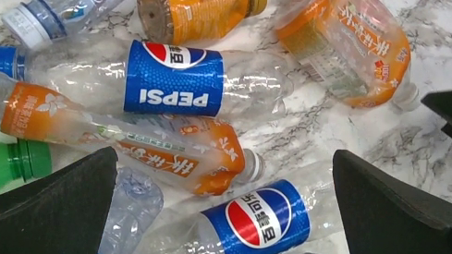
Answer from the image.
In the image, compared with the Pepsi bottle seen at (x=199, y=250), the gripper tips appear higher.
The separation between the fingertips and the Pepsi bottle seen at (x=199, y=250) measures 13.5 centimetres.
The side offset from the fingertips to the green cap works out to 13.4 centimetres to the left.
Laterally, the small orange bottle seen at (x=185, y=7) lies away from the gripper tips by 3.8 centimetres to the left.
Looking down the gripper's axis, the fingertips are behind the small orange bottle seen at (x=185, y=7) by 17.1 centimetres.
